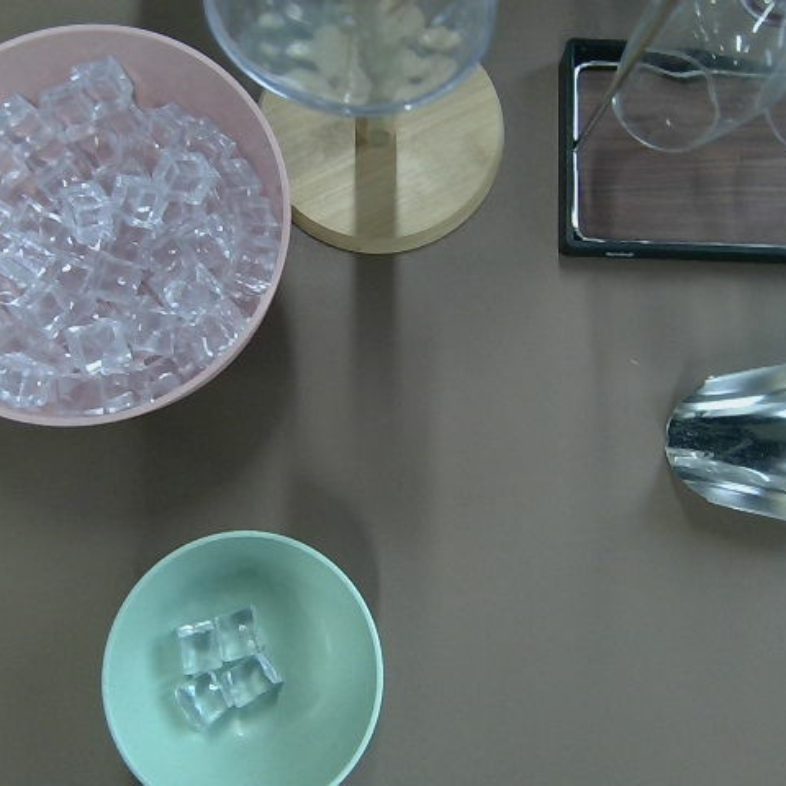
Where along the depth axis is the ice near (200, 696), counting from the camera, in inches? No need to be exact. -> 16 in
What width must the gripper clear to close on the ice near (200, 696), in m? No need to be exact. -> 0.02 m
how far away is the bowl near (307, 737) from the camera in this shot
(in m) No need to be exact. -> 0.40 m
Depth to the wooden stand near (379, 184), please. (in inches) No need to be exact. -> 18 in
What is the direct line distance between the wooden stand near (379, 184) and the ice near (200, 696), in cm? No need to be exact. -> 31 cm
